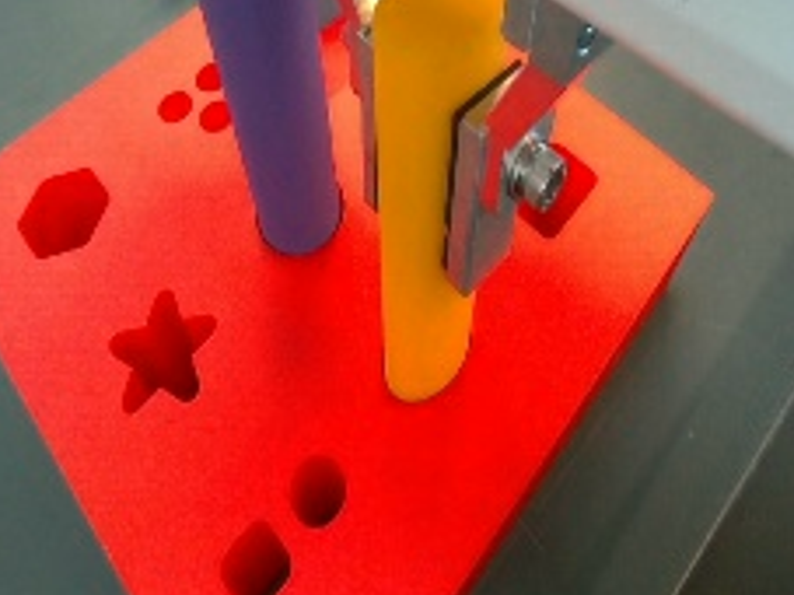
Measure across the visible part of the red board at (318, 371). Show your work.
Real size ≈ 23.6 cm
Edges: (0, 159), (518, 504)
Size in the image = √((518 − 0)² + (504 − 159)²) = 622 px
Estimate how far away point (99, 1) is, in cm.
35.5
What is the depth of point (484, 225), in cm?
13.0
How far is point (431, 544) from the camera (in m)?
0.17
